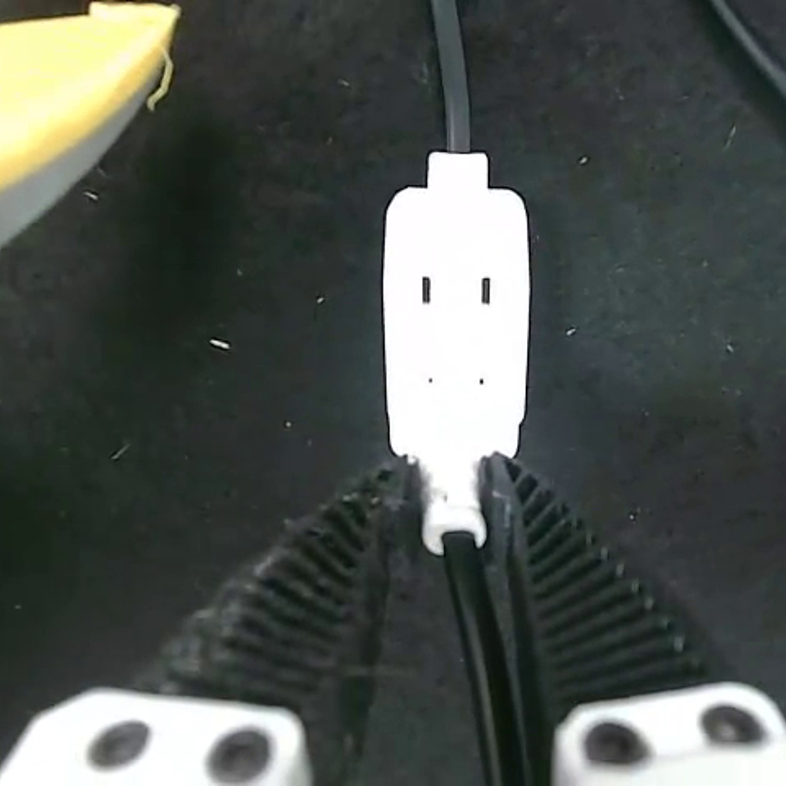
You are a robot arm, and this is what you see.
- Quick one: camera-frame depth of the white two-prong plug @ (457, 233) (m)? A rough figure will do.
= 0.15
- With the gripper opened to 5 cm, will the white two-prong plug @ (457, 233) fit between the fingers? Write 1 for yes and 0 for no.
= 1
